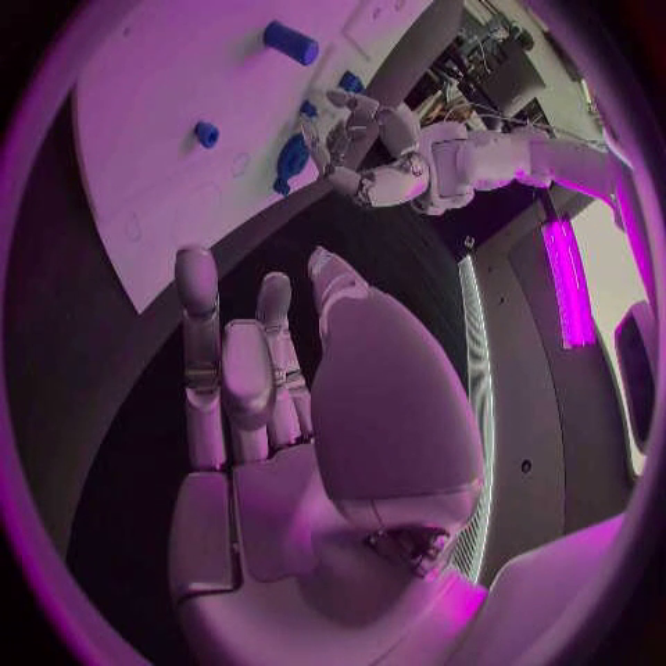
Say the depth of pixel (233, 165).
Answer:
14 cm
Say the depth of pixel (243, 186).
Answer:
18 cm
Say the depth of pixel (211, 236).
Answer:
19 cm
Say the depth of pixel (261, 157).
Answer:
17 cm
